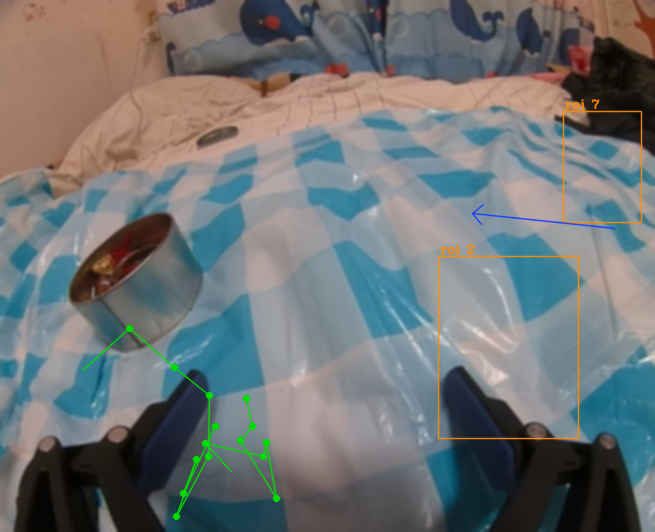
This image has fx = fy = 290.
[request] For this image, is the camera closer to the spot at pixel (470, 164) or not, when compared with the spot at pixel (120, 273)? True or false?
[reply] false
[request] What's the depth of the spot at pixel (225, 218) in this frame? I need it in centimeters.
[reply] about 23.2cm
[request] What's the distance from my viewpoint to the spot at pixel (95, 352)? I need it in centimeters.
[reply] about 15.9cm
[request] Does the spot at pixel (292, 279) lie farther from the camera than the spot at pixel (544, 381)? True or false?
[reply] true
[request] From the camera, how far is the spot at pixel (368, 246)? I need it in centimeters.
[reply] about 15.9cm
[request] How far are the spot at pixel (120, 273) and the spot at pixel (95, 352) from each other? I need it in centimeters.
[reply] about 6.4cm
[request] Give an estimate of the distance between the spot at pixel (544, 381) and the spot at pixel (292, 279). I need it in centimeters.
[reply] about 13.8cm
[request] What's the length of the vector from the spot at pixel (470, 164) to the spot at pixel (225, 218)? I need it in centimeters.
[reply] about 23.3cm
